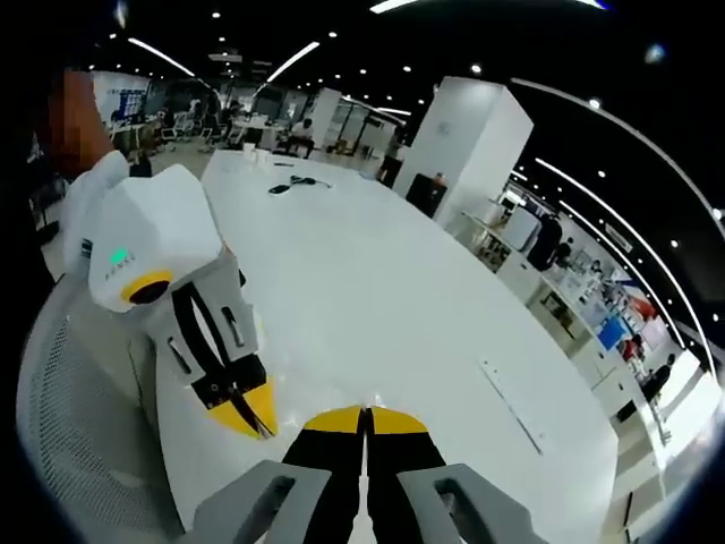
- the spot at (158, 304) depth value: 11 centimeters
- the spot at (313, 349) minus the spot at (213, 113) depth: -258 centimeters
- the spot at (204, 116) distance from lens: 288 centimeters
